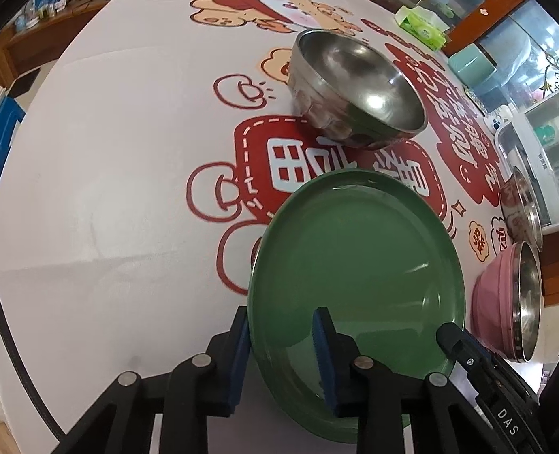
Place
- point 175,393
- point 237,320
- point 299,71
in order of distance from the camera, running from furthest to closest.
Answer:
point 299,71 > point 237,320 > point 175,393

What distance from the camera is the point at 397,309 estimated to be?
0.149m

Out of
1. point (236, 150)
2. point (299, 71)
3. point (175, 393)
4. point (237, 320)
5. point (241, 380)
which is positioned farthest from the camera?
point (236, 150)

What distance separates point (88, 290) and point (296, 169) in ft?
0.484

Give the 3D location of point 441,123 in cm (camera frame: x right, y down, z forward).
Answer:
(23.0, -15.5, 28.0)

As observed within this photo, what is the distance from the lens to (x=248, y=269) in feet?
0.436

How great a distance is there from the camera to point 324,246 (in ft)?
0.469

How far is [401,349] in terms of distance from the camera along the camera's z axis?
0.142 meters

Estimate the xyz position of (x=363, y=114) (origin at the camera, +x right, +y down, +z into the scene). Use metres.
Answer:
(0.046, -0.064, 0.125)

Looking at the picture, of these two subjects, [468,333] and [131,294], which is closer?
[131,294]

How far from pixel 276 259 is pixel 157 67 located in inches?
7.32

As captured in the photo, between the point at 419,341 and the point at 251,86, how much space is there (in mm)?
235

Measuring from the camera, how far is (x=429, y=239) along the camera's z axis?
0.561 ft

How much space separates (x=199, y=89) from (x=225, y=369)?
183mm

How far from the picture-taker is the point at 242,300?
0.127 meters

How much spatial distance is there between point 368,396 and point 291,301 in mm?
73

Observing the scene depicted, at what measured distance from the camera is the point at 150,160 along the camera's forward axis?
0.441 feet

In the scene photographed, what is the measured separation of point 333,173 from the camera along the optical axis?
14.6 cm

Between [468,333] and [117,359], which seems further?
[468,333]

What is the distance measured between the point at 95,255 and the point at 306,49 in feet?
0.605

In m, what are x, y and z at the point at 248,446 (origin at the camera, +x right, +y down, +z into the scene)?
(-0.018, 0.122, 0.099)

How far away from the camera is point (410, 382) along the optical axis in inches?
2.57
